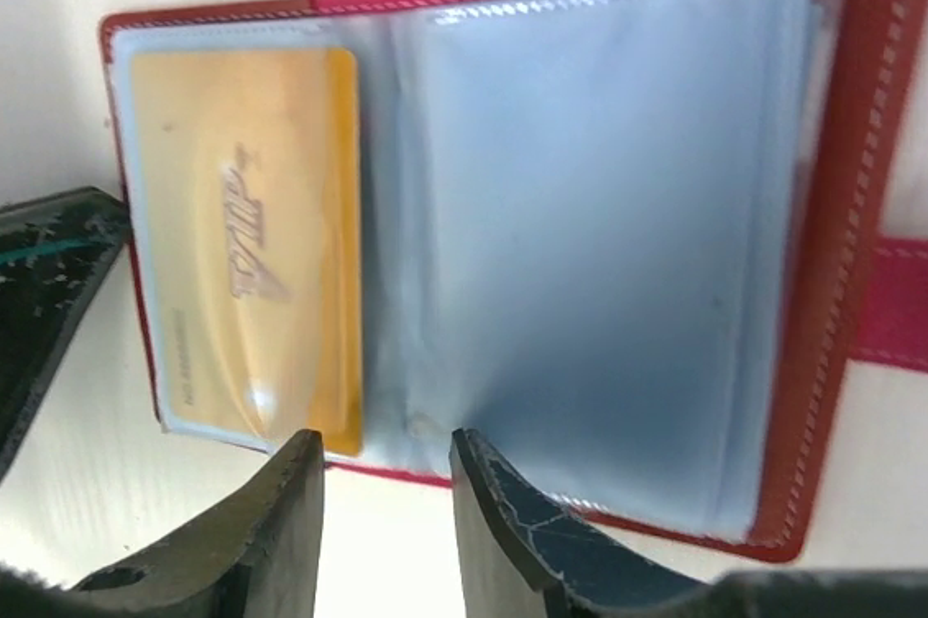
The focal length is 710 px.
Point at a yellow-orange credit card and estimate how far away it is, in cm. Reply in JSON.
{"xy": [245, 112], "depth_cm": 14.6}
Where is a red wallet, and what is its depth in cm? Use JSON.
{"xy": [922, 306], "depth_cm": 11.3}
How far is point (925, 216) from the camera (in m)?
0.110
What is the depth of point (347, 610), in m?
0.196
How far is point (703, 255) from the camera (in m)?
0.120
